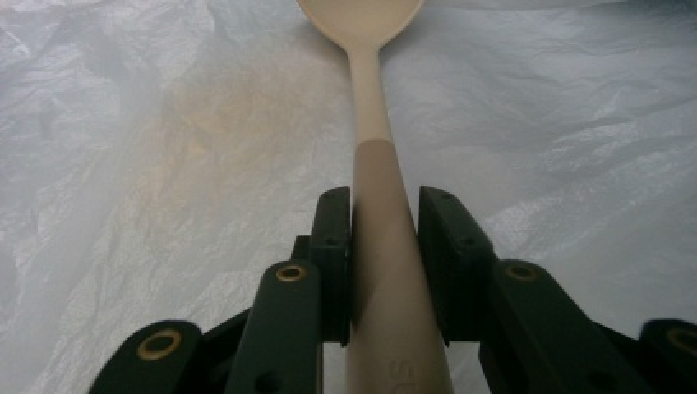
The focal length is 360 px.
Is the spot at (576,286) nearer than 9 cm to the camera or not? Answer yes or no. -> no
Which is nearer in depth, the spot at (567,48) or the spot at (604,255)? -> the spot at (604,255)
how far away is the spot at (51,332) from the camera in this shot
(Unit: centimeters) Round it. -> 12 cm
Is the spot at (168,178) less than 37 cm out from the lens? Answer yes or no. -> yes
i need the depth for the spot at (33,107)
(Unit: centimeters) Round it. -> 19 cm
What's the straight distance from the spot at (33,107) over to the spot at (604,255) in centimeters? Round it. -> 29 cm
